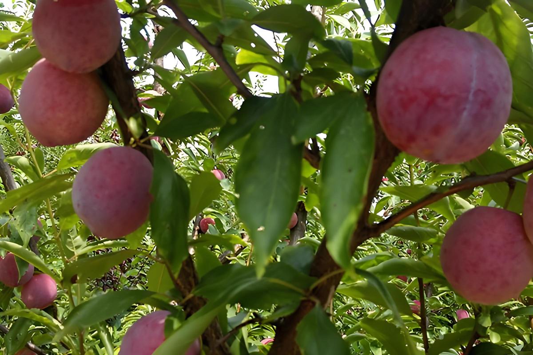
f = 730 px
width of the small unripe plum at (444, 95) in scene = 5.4 cm
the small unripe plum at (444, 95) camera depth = 28.7 cm
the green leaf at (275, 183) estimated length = 6.9 cm
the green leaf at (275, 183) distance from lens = 28.5 cm
